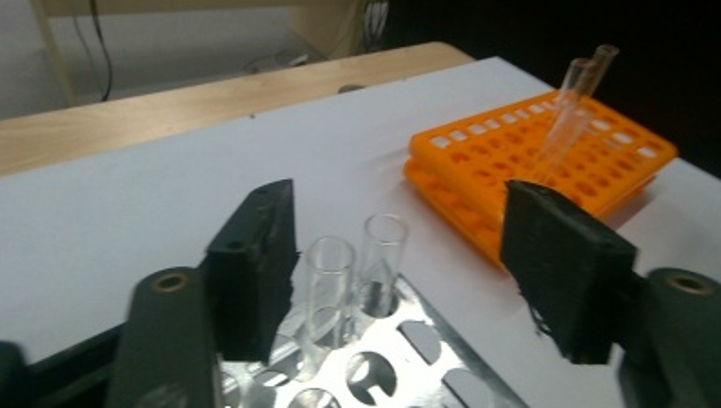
> Give me the range from the camera to the metal rack at pixel 456,387. A rough figure will do.
137 mm
> From this vantage point, how far off is the spot at pixel 562,178? A rough figure will do.
290 mm
> depth from camera for the spot at pixel 95,153
A rough figure will do.
317 mm
> depth of the spot at pixel 262,341
A rough figure will do.
77 mm
